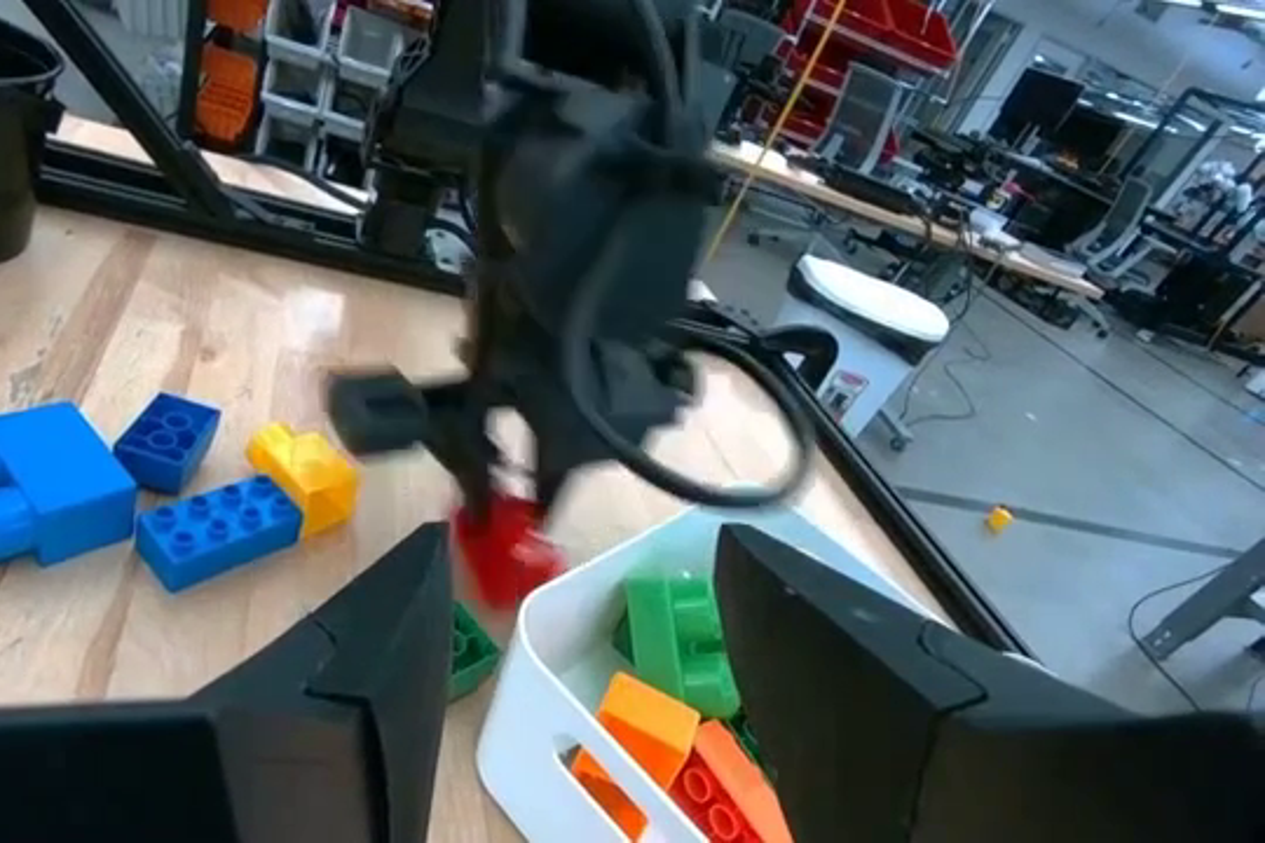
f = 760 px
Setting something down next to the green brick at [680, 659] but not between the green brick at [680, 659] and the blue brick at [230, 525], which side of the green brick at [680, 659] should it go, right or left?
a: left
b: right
b
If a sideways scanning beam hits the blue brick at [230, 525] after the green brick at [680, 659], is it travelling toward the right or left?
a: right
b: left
b
